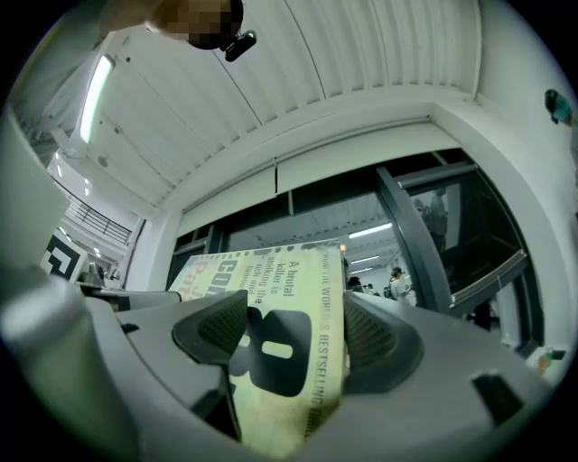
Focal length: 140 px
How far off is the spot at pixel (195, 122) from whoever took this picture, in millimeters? around 1037 millimeters
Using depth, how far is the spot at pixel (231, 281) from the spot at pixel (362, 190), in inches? around 47.1 inches
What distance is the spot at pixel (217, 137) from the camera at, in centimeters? around 124.0 centimeters
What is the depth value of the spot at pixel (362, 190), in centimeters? around 105.8 centimeters
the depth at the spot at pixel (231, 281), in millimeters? around 117 millimeters
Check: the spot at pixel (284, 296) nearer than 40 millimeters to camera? nope
